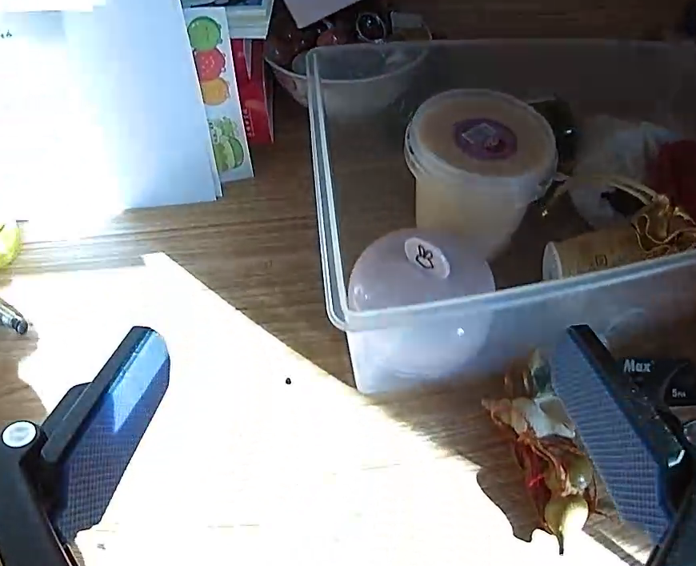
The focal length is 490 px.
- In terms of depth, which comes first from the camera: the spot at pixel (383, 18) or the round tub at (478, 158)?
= round tub at (478, 158)
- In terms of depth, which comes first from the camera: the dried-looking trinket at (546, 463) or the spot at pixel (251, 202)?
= dried-looking trinket at (546, 463)
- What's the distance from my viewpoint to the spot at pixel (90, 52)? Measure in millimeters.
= 196
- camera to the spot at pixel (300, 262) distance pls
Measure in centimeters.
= 25.7
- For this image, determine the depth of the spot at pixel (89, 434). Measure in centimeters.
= 7.6
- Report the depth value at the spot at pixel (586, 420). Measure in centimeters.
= 8.9
